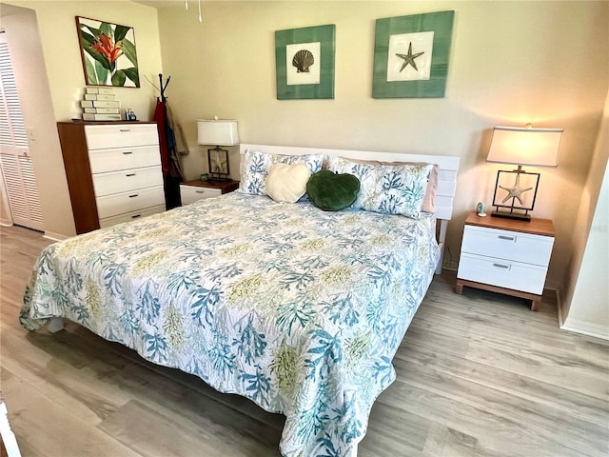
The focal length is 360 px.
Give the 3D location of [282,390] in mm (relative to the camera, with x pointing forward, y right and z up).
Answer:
(1375, -86, -621)

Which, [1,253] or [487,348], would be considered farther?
[1,253]

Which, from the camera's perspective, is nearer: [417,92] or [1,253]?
[417,92]

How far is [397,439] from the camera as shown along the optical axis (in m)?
1.55

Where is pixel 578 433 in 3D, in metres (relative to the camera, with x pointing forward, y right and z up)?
(1.58, 1.20, -0.90)

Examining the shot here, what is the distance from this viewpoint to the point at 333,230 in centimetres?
227

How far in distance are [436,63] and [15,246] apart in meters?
4.42

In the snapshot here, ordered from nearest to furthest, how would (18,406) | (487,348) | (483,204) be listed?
(18,406) → (487,348) → (483,204)

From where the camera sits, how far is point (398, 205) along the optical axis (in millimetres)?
2590

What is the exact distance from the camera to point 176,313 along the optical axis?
1585mm

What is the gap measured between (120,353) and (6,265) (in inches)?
81.0

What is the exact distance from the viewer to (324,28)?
10.3 feet

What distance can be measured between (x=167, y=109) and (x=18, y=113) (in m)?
1.47

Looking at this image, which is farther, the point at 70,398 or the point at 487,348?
the point at 487,348

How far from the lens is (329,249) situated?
6.37 ft

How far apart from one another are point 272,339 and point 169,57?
392cm

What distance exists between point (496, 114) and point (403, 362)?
6.53 ft

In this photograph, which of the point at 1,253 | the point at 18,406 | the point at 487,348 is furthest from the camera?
the point at 1,253

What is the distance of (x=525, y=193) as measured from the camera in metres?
2.79

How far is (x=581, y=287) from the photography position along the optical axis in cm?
225

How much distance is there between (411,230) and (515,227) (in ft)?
2.64

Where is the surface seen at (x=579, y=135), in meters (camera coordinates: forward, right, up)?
(2.51, 1.93, 0.65)

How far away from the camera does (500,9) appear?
2.56 meters
